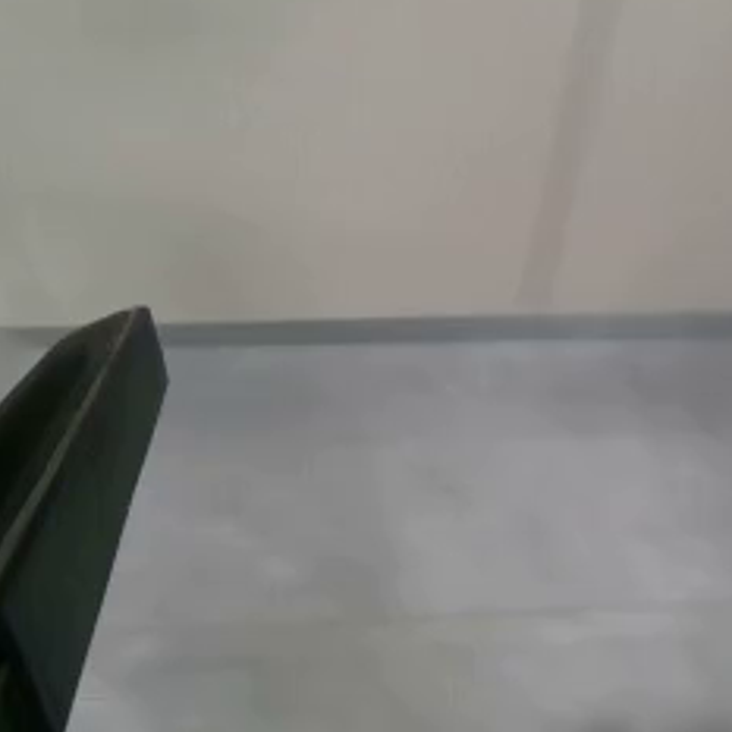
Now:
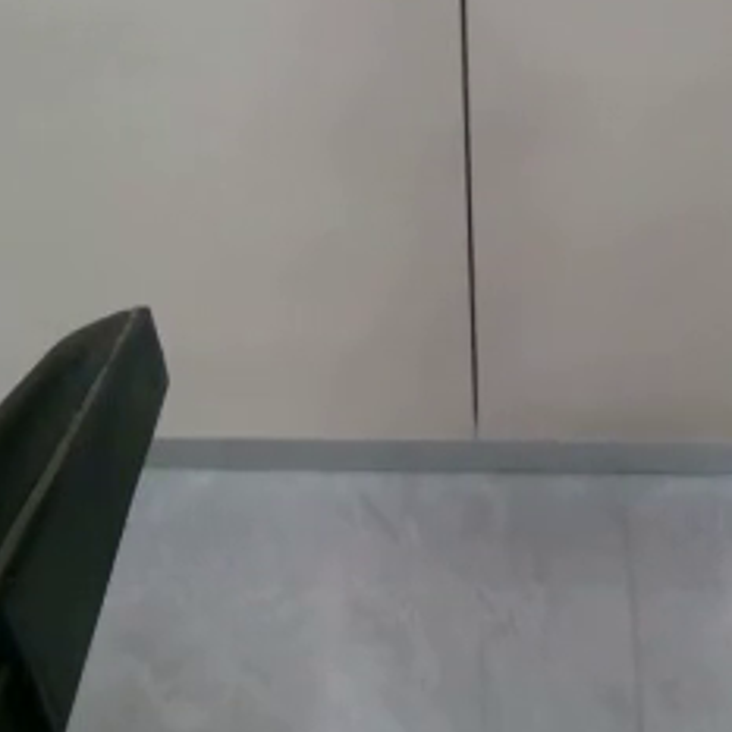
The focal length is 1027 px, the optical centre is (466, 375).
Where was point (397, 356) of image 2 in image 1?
[478, 243]
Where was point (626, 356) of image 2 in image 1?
[675, 240]
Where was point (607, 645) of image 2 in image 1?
[639, 485]
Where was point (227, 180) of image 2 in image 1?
[364, 93]
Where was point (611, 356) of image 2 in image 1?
[661, 240]
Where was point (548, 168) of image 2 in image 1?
[649, 84]
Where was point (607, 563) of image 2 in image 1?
[631, 416]
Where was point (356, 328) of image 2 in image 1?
[448, 220]
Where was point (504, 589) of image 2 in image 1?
[547, 441]
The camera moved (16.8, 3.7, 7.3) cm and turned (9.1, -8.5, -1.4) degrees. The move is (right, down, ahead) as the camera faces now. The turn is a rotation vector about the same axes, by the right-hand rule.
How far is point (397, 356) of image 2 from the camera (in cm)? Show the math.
Match in image 1: (478, 243)
Lens distortion: small
Without the rotation = (478, 243) rotated by (-9.1, 8.5, 1.4) degrees = (633, 409)
Parallax in x = 633 − 397 = 236 px
Pixels from centre = 633 − 466 = 167 px
Depth = (focal length × move right − pixels from centre × move ahead) ÷ parallax = (1027 × 16.8 − 167 × 7.3) ÷ 236 = (17253.6 − 1219.1) ÷ 236 = 16034.5 ÷ 236 = 67.9 cm
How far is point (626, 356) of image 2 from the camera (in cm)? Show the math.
Match in image 1: (675, 240)
Lens distortion: small
Without the rotation = (675, 240) rotated by (-9.1, 8.5, 1.4) degrees = (839, 409)
Parallax in x = 839 − 626 = 213 px
Pixels from centre = 839 − 466 = 373 px
Depth = (focal length × move right − pixels from centre × move ahead) ÷ parallax = (1027 × 16.8 − 373 × 7.3) ÷ 213 = (17253.6 − 2722.9) ÷ 213 = 14530.7 ÷ 213 = 68.2 cm
